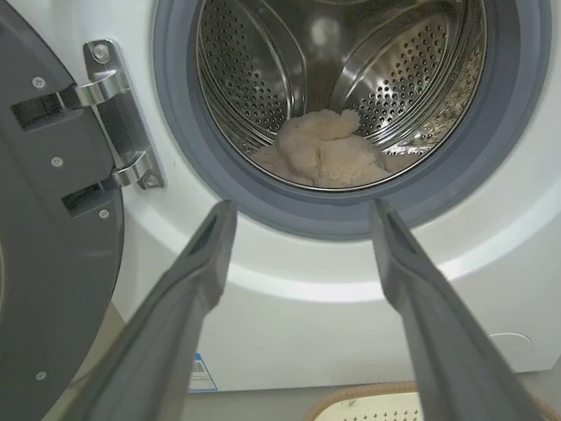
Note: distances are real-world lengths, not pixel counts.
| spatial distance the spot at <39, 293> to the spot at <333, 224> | 27.0 cm |
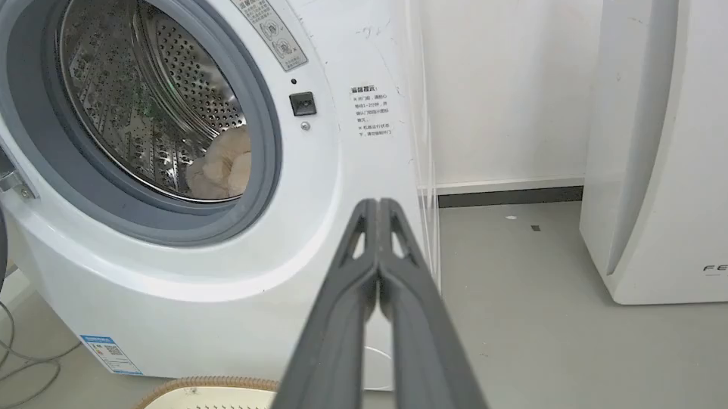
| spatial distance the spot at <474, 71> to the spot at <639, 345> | 58.7 cm |
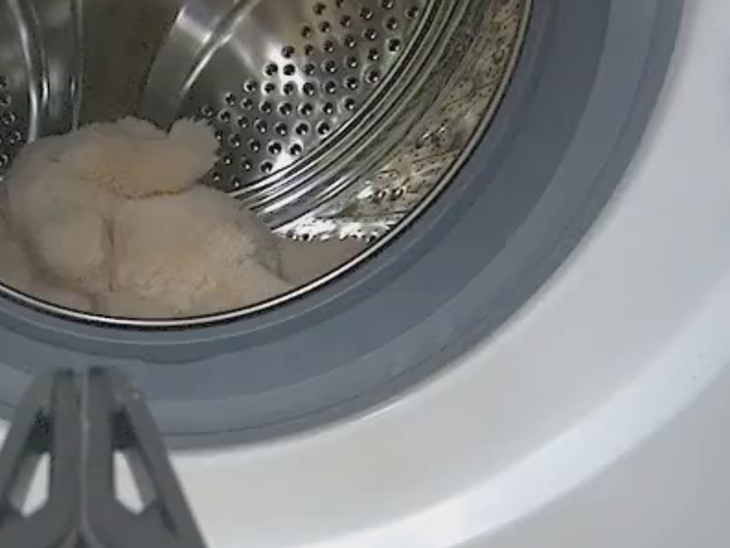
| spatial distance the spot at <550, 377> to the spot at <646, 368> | 3.9 cm |
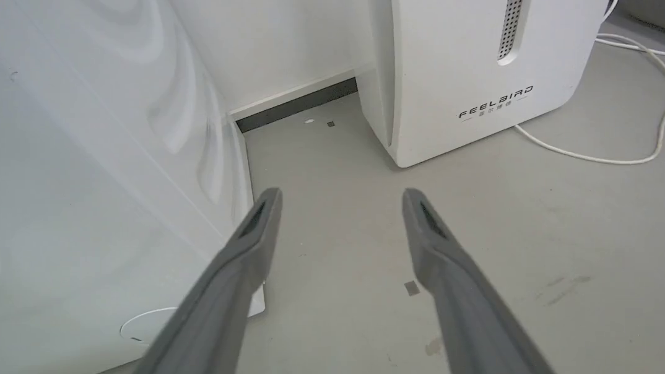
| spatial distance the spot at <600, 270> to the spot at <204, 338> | 53.4 cm |
